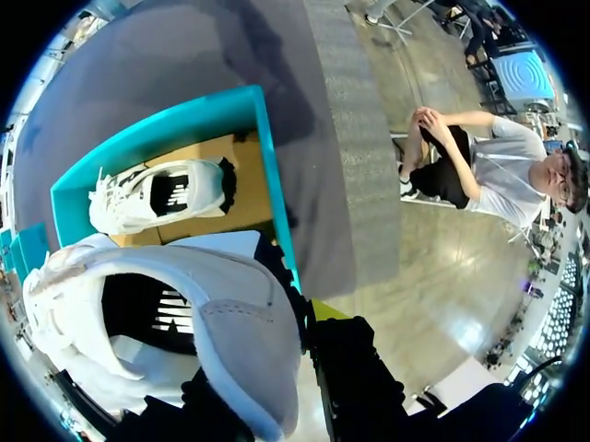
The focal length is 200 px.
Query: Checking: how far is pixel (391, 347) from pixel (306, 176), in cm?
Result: distance from pixel (391, 347) to pixel (306, 176) is roughly 215 centimeters
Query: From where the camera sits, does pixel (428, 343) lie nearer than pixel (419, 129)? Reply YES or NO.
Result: NO
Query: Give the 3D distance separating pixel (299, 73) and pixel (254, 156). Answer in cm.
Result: The distance separating pixel (299, 73) and pixel (254, 156) is roughly 18 centimeters.
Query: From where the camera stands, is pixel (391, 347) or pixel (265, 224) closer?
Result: From the camera's viewpoint, the closer of pixel (391, 347) and pixel (265, 224) is pixel (265, 224).
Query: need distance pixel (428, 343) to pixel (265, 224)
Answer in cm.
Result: The 3D distance between pixel (428, 343) and pixel (265, 224) comes to 279 centimeters.
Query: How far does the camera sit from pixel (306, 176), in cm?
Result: Measured from the camera, pixel (306, 176) is 31 centimeters away.
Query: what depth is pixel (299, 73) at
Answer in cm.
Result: From the lens, pixel (299, 73) is about 27 centimeters away.
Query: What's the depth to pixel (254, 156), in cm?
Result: From the lens, pixel (254, 156) is about 29 centimeters away.
